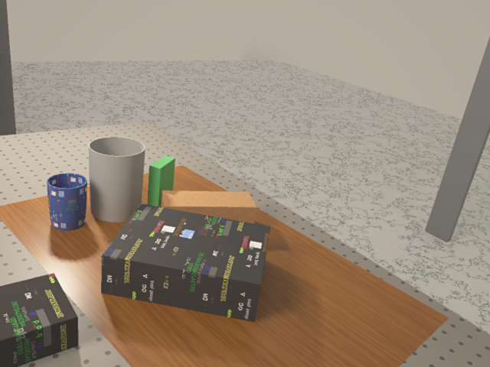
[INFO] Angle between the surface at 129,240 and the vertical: 90°
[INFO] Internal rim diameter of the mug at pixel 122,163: 10cm
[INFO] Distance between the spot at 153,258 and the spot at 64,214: 23cm
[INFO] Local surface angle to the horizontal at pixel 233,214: 90°
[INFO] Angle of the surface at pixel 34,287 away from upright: 90°
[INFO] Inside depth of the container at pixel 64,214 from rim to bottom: 8cm
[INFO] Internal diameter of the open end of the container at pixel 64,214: 6cm
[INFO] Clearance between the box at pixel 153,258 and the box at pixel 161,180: 9cm
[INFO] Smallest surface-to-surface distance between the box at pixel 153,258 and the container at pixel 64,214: 10cm
